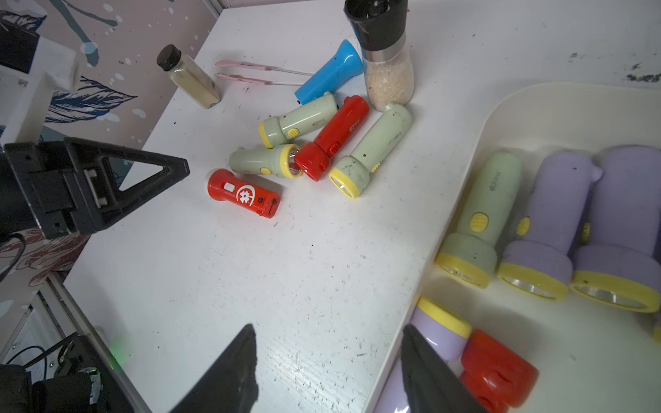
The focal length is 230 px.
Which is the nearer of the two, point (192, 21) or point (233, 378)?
point (233, 378)

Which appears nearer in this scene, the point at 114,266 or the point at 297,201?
the point at 297,201

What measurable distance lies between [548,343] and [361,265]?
0.572ft

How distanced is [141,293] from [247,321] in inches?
9.01

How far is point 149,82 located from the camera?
1.850 ft

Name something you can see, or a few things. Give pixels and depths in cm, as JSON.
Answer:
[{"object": "tray", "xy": [536, 107], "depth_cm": 21.3}]

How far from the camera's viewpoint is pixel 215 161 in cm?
42.9

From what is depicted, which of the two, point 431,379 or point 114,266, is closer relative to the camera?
point 431,379

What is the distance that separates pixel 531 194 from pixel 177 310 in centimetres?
47.0

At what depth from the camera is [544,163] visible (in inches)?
8.40

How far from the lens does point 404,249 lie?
0.27 metres

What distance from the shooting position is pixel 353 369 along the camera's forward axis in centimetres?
24.7

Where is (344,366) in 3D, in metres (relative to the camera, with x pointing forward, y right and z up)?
(0.251, 0.017, -0.164)

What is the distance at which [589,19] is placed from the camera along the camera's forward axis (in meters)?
0.27

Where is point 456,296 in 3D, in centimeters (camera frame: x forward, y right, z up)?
(23.2, 12.8, -8.6)

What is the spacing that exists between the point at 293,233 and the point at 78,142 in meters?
0.22

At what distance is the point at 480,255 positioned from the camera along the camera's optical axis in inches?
7.80

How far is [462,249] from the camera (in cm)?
20.3
